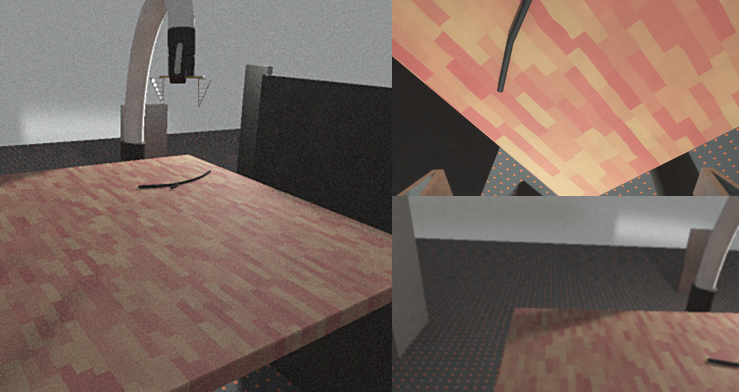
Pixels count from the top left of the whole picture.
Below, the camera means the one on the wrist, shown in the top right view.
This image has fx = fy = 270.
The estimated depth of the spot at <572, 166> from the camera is 35.6 cm.
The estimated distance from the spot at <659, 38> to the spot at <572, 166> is 19.6 cm.
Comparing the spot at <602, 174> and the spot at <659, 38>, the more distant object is the spot at <602, 174>.
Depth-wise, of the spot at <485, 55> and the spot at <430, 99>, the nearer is the spot at <485, 55>.
